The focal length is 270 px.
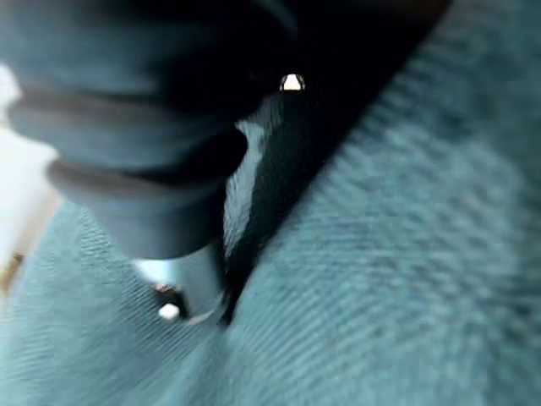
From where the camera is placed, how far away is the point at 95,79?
71 mm

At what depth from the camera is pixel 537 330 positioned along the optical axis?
6.0 centimetres

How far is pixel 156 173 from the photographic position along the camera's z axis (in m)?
0.094

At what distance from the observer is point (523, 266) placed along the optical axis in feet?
0.218

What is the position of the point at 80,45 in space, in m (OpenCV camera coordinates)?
(-0.042, -0.041, 0.064)

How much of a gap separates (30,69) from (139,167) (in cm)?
3.6

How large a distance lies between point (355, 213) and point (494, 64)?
6.3 cm

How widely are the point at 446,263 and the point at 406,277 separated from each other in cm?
1.2

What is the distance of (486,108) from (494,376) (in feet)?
0.246

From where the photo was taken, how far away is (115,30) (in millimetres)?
63

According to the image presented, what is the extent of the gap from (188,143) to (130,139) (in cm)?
1.7

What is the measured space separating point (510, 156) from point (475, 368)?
0.191 ft

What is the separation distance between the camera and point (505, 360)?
0.061m

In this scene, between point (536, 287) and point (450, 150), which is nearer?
point (536, 287)

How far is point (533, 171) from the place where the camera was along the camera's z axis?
0.233ft

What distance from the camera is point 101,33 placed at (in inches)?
2.48

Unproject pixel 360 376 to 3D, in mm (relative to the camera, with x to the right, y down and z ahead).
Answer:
(32, 51, 84)

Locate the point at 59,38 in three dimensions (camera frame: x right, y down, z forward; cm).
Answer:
(-4.7, -4.2, 6.3)

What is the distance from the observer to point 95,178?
0.319ft
